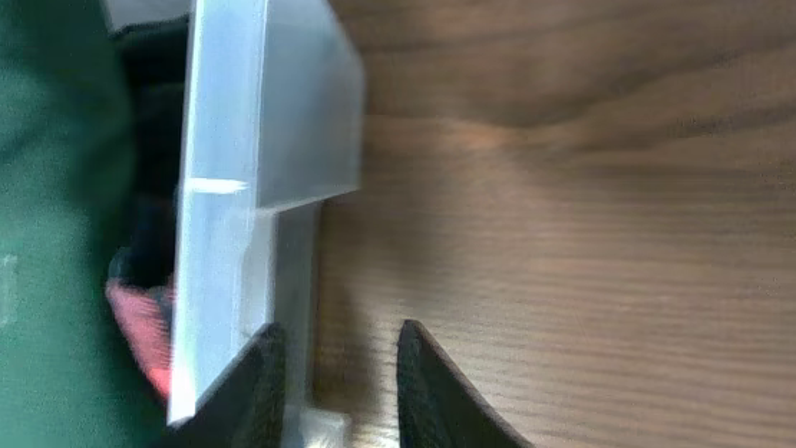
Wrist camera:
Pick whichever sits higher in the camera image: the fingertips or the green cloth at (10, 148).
the green cloth at (10, 148)
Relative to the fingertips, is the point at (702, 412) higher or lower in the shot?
lower
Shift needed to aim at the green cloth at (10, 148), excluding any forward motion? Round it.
left by 7 cm, up by 4 cm
